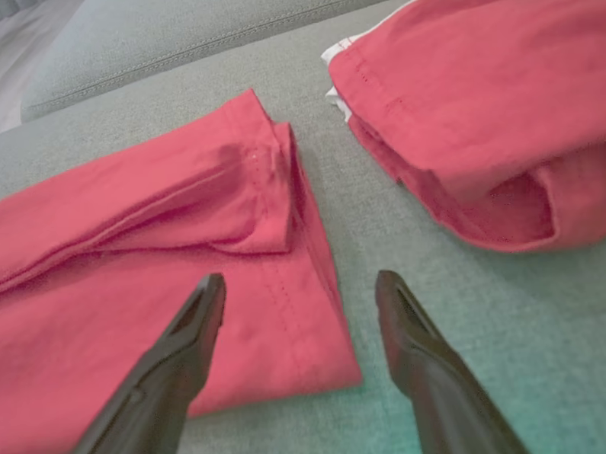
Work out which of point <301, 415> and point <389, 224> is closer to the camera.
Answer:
point <301, 415>
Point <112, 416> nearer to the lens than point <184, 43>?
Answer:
yes
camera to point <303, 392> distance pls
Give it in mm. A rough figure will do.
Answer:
109
